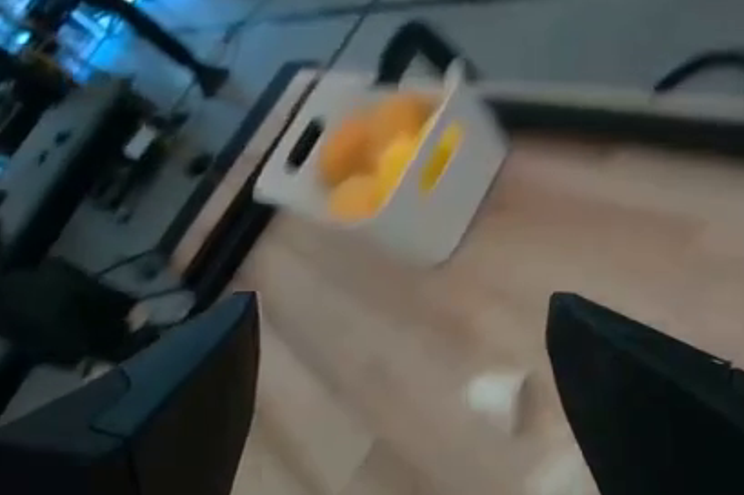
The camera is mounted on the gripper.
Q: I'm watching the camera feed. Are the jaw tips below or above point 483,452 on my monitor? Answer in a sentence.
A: In the photo, the jaw tips are above point 483,452.
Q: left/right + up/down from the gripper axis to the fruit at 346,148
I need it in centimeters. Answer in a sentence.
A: The alignment correction needed for the fruit at 346,148 in the gripper's own frame is 1.9 centimeters to the left and 7.3 centimeters down.
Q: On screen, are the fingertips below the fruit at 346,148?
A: Yes.
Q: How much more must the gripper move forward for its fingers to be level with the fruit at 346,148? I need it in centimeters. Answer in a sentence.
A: Only counting the approach direction, the fruit at 346,148 is forward of the fingertip plane by 41.4 centimeters.
